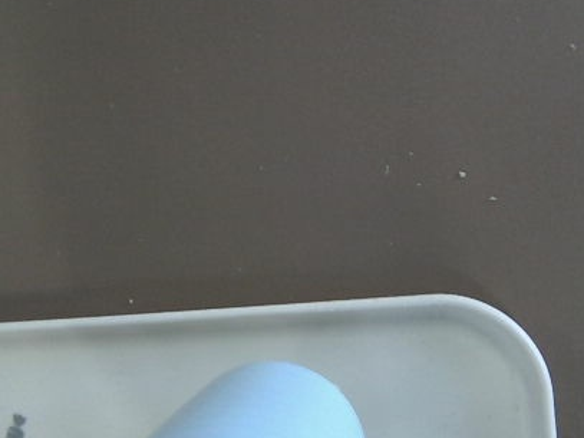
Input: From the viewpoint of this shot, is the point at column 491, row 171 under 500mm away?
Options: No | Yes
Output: Yes
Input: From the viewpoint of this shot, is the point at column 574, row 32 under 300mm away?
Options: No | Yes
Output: Yes
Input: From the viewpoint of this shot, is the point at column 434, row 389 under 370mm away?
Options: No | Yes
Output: Yes
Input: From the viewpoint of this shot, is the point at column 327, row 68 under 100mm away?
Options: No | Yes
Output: No
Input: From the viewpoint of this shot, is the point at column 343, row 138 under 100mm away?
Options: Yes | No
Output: No
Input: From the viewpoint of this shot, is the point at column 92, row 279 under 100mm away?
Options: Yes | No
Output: No
